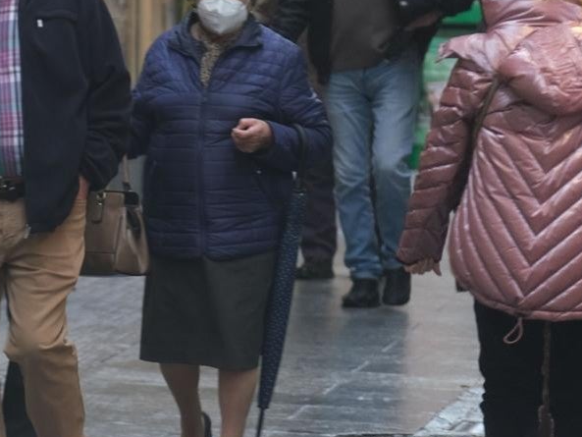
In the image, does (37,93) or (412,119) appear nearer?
(37,93)

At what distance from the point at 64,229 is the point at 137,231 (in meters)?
0.98

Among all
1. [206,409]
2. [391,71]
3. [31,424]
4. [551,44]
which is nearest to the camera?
[551,44]

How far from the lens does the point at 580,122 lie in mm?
13044

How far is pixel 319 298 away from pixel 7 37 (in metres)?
11.0

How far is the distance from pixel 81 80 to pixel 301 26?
30.5 ft

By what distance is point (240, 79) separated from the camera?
1535cm

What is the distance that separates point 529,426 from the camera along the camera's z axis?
44.6 ft

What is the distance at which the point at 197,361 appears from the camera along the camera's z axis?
50.3 ft

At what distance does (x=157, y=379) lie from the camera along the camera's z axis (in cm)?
1970

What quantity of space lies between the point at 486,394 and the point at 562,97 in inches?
43.6

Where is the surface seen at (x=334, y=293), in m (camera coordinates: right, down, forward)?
(0.21, 0.36, 24.86)

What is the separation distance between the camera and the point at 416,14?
22.8 m

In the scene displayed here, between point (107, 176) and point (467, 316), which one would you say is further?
point (467, 316)

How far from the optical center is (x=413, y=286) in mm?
25538

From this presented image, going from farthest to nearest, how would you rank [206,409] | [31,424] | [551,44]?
[206,409], [31,424], [551,44]

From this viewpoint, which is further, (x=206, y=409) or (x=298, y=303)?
(x=298, y=303)

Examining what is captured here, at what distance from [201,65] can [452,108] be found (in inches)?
86.5

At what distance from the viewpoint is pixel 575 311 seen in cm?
1298

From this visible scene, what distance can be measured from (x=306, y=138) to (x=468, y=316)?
8214 millimetres

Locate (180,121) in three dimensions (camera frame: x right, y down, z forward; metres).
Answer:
(-0.33, -0.29, 15.31)

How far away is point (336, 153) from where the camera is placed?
77.8 ft

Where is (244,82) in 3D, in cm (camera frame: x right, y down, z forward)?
(-14, -40, 1534)
